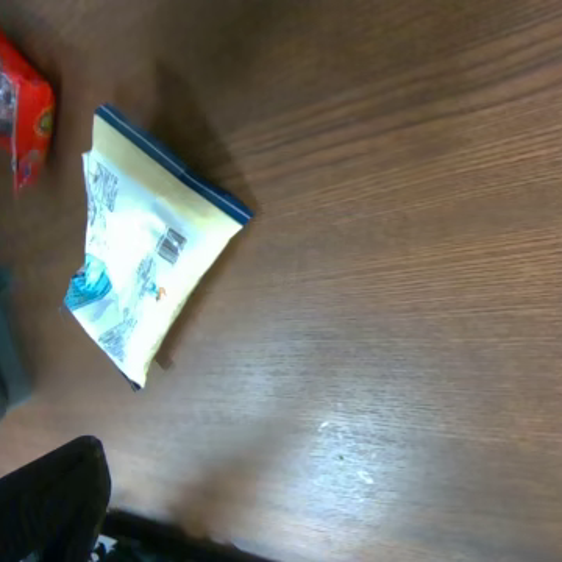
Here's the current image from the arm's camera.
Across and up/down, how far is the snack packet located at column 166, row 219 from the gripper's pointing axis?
136 mm left and 41 mm down
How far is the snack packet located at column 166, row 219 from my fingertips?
312 mm
